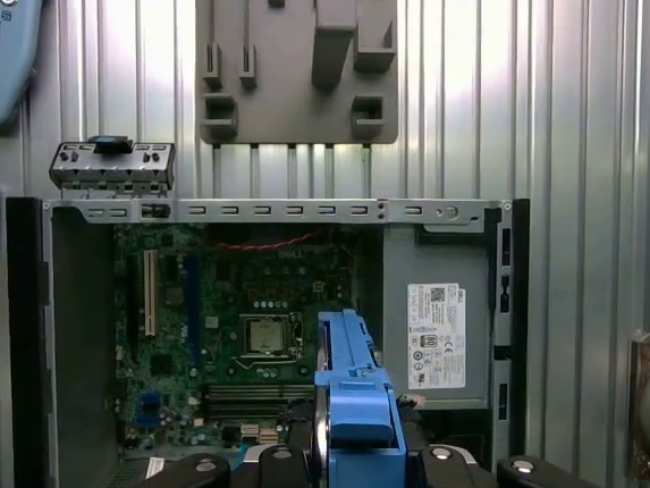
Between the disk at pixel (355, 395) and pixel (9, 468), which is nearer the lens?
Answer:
The disk at pixel (355, 395)
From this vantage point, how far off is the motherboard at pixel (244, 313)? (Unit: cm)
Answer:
45.8 centimetres
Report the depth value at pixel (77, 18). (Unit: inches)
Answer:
18.3 inches
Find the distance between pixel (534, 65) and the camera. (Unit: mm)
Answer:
487 millimetres
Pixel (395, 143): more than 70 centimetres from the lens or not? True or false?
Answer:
False
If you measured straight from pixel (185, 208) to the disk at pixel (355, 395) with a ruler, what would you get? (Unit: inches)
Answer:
8.3 inches
